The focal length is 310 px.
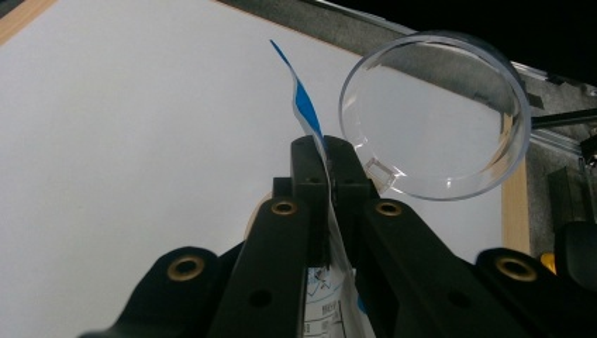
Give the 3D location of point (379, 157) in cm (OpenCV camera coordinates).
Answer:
(4.3, -0.6, 16.2)

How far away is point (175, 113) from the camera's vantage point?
285 millimetres

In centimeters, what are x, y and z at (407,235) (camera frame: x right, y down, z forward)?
(2.5, 1.5, 6.9)

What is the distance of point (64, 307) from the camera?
204 millimetres

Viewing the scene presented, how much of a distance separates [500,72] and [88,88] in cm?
32.1

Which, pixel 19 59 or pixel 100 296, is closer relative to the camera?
pixel 100 296

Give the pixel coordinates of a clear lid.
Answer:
(435,116)

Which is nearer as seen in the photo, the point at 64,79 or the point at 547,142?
the point at 64,79

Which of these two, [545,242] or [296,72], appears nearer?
[296,72]

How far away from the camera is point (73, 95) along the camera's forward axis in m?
0.276

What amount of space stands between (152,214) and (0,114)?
0.521ft

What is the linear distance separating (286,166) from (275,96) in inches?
3.19

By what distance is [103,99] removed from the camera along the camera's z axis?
27.9cm

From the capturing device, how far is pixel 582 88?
1527mm

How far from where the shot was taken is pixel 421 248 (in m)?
0.065

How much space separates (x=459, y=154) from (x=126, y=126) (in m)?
0.330

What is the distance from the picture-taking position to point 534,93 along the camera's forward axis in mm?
1455

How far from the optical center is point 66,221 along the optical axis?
22.8 cm
